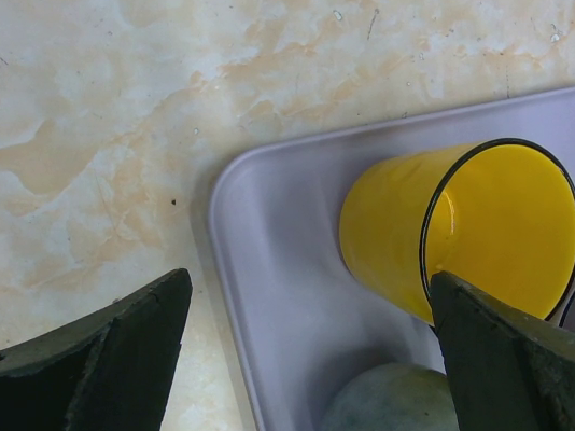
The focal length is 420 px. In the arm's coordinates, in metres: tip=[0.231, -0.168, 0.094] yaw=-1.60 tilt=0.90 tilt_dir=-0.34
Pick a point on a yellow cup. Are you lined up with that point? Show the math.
Yellow cup: at (480, 211)
Going straight down, the gripper lands at: (259, 260)
Offset right in the picture ~ 0.115 m
Offset up in the picture ~ 0.024 m
Picture right, in the arm's axes = (cos(yaw), sin(yaw)) = (cos(-1.60), sin(-1.60)) = (-0.029, -1.000)
Picture up, in the arm's axes = (-sin(yaw), cos(yaw)) = (1.000, -0.029)
Move = offset right * picture right + offset up * picture up = 0.115 * (-0.029, -1.000) + 0.024 * (1.000, -0.029) = (0.021, -0.116) m
New position = tip + move = (0.231, -0.168) + (0.021, -0.116) = (0.252, -0.284) m
Length of the move = sqrt(0.021**2 + (-0.116)**2) = 0.118 m
Lined up (within 0.02 m)? 0.118 >= 0.02, so no
